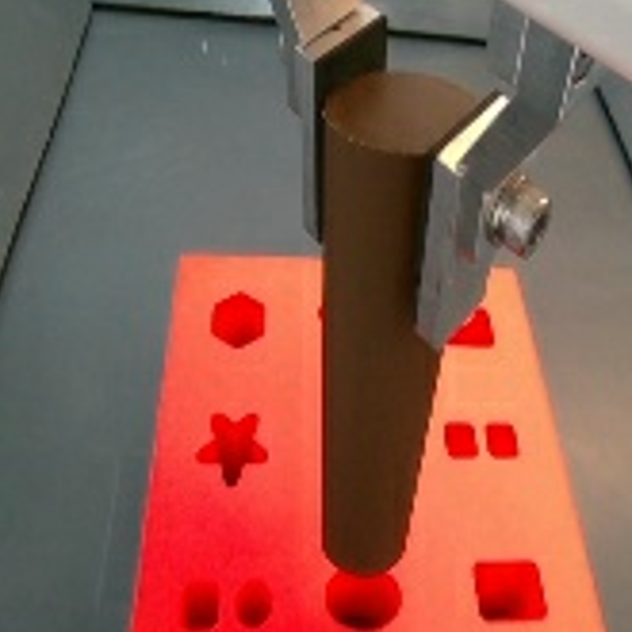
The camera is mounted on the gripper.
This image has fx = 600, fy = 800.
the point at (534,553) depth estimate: 30cm
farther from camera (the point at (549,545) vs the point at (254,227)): the point at (254,227)
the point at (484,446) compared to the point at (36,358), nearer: the point at (484,446)
